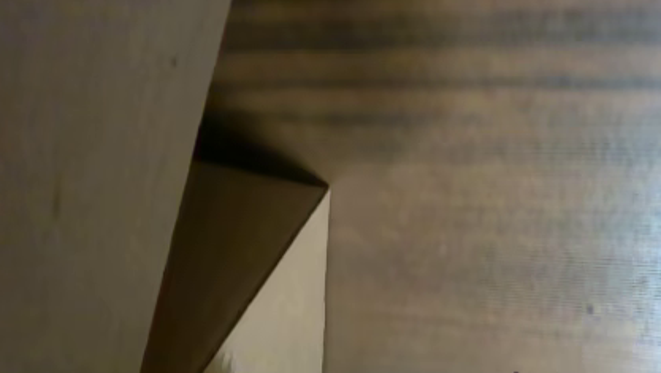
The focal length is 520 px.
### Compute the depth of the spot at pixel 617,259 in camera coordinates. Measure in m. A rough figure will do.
0.12 m

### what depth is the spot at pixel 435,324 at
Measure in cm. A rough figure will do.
16 cm

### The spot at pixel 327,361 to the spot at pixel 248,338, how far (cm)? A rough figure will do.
8 cm

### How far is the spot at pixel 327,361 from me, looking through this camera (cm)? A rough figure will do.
18 cm

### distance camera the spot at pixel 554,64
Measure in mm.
106 mm

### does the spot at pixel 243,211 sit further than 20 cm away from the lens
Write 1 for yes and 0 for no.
0

